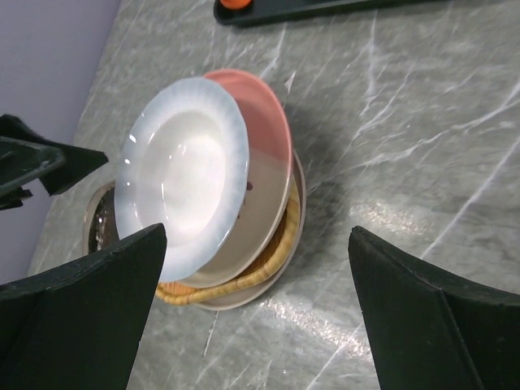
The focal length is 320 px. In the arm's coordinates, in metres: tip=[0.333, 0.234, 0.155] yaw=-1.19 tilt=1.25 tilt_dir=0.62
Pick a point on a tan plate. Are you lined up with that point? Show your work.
Tan plate: pixel (226, 302)
Spot straight below the gripper: (365, 258)
Error right in the picture ≈ -0.135 m
Error up in the picture ≈ -0.036 m
Picture right, in the arm's axes = (cos(yaw), sin(yaw)) = (cos(-1.19), sin(-1.19)) = (0.372, -0.928)
Picture up, in the arm's axes = (-sin(yaw), cos(yaw)) = (0.928, 0.372)
Move = error right × picture right + error up × picture up = -0.135 × (0.372, -0.928) + (-0.036) × (0.928, 0.372) = (-0.084, 0.112) m
New position = tip + move = (0.333, 0.234) + (-0.084, 0.112) = (0.249, 0.346) m
Length of the move = √((-0.084)² + 0.112²) = 0.140 m
Lined up (within 0.02 m)? 0.140 ≥ 0.02, so no
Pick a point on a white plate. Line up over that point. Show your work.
White plate: pixel (181, 179)
Spot straight below the gripper: (365, 258)
Error right in the picture ≈ -0.159 m
Error up in the picture ≈ 0.083 m
Picture right, in the arm's axes = (cos(yaw), sin(yaw)) = (cos(-1.19), sin(-1.19)) = (0.372, -0.928)
Picture up, in the arm's axes = (-sin(yaw), cos(yaw)) = (0.928, 0.372)
Move = error right × picture right + error up × picture up = -0.159 × (0.372, -0.928) + 0.083 × (0.928, 0.372) = (0.018, 0.178) m
New position = tip + move = (0.333, 0.234) + (0.018, 0.178) = (0.351, 0.412) m
Length of the move = √(0.018² + 0.178²) = 0.179 m
Already lined up (within 0.02 m)? 0.179 ≥ 0.02, so no
